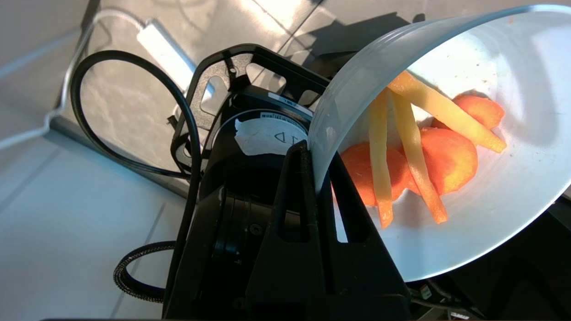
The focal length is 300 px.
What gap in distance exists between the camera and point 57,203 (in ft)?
2.449

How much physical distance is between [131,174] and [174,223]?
0.692 feet

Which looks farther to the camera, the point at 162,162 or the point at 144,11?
the point at 162,162

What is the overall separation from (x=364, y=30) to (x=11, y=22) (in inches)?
24.53

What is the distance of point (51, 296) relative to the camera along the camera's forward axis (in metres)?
0.630

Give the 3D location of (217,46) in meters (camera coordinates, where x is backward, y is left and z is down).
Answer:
(-0.731, 0.164, -0.277)

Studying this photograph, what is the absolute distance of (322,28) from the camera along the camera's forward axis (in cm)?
68.3

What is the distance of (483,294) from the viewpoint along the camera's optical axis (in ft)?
1.460

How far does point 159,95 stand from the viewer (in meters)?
0.826

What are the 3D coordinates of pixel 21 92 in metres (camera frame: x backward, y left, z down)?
(-0.552, 0.487, -0.125)

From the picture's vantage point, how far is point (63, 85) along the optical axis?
713mm

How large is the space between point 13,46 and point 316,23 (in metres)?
0.545

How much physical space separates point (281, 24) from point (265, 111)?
1.753 ft

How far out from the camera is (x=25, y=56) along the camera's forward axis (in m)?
0.493

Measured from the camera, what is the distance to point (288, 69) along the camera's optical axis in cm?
25.0

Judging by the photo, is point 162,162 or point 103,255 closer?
point 103,255

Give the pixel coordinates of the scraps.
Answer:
(446, 157)

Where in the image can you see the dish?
(497, 217)
